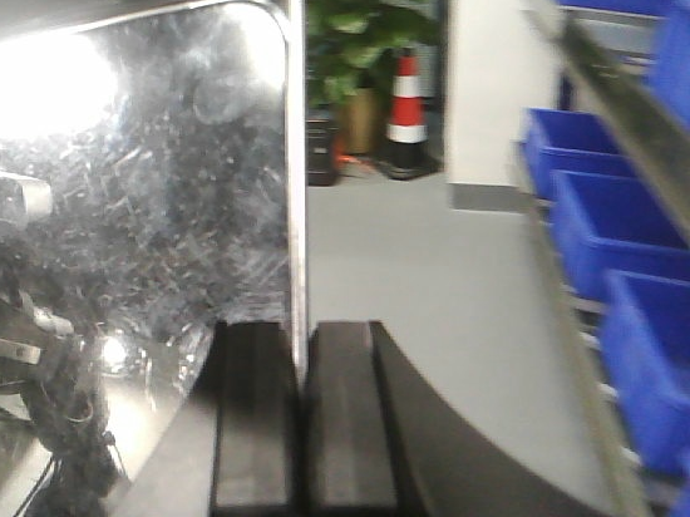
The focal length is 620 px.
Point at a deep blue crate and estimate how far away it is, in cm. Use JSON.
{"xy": [658, 423], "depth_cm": 93.7}
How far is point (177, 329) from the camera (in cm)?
15.6
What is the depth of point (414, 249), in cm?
203.0
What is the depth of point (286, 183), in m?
0.15
